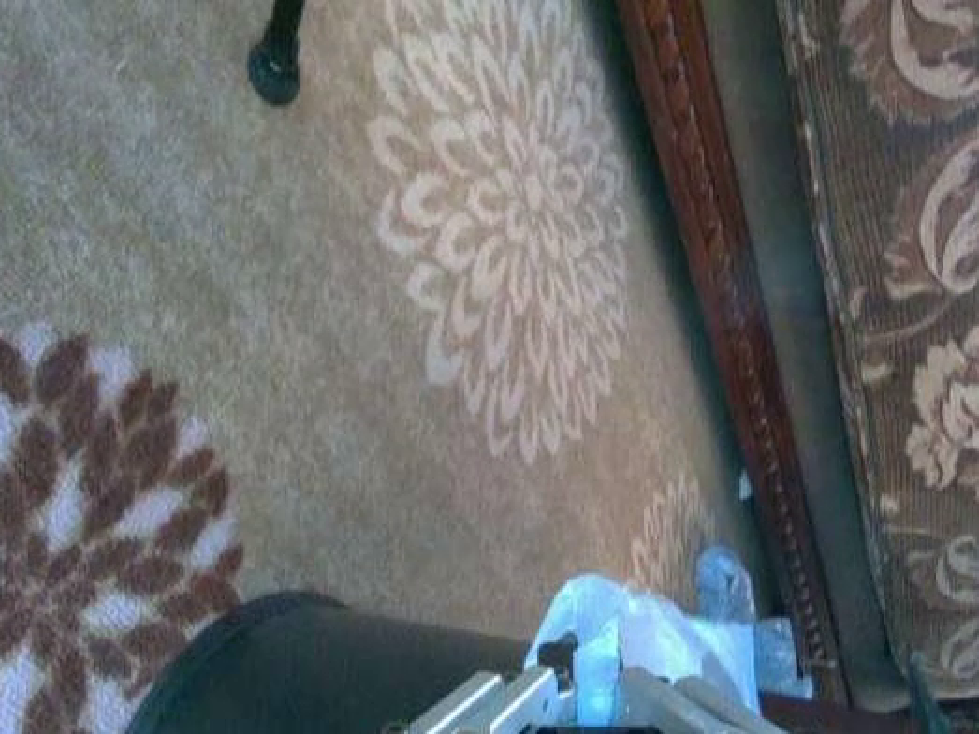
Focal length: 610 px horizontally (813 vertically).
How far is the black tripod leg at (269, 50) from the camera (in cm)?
42.8
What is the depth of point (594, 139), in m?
0.784
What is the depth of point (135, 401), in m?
0.359
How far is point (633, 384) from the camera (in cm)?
86.3
